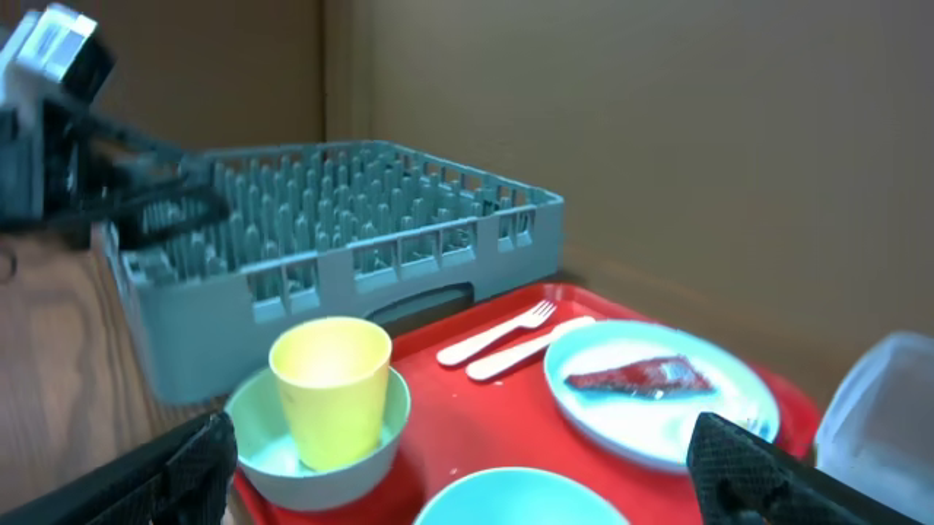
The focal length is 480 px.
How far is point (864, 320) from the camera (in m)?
0.490
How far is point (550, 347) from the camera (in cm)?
43.4
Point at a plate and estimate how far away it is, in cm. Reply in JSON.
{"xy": [639, 428], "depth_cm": 36.3}
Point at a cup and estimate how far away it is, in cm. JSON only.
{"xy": [329, 355], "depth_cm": 32.6}
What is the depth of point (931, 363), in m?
0.307
